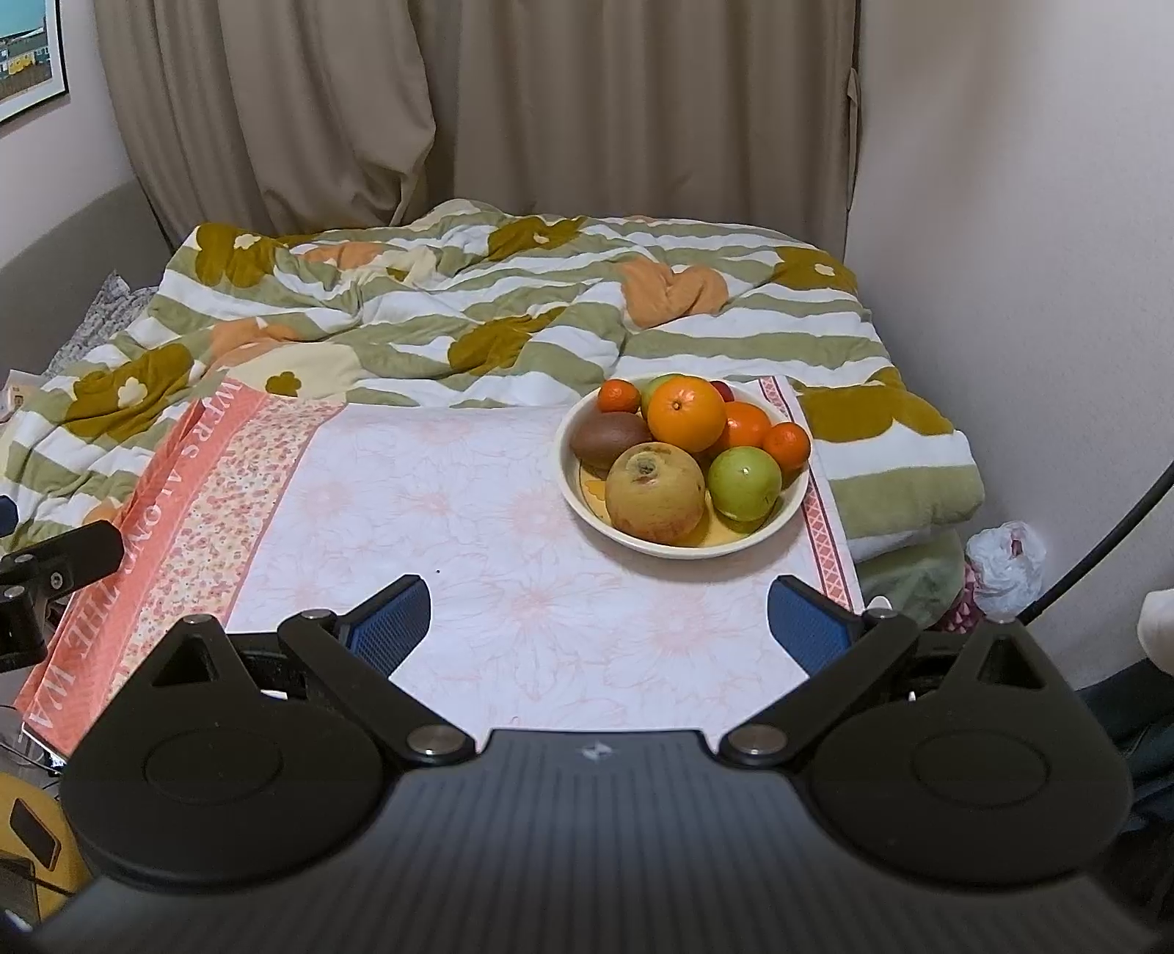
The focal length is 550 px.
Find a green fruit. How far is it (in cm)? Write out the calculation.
Pixel: (743, 475)
Endpoints: (745, 446), (745, 521)
Size in the image = 521 − 446 = 75 px
Real size ≈ 5.4 cm
Distance from the camera = focal length × real size ÷ size in the image = 550 × 5.4 ÷ 75 = 39.6 cm
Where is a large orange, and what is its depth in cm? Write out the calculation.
Pixel: (687, 409)
Endpoints: (650, 398), (725, 426)
Size in the image = √((725 − 650)² + (426 − 398)²) = 80 px
Real size ≈ 6.0 cm
Distance from the camera = focal length × real size ÷ size in the image = 550 × 6.0 ÷ 80 = 41.2 cm
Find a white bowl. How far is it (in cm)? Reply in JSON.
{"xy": [564, 461], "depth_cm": 42.6}
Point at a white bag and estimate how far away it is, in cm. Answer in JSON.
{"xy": [1009, 555], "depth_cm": 65.3}
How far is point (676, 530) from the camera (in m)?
0.367
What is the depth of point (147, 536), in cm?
40.1
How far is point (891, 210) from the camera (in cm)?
104.1
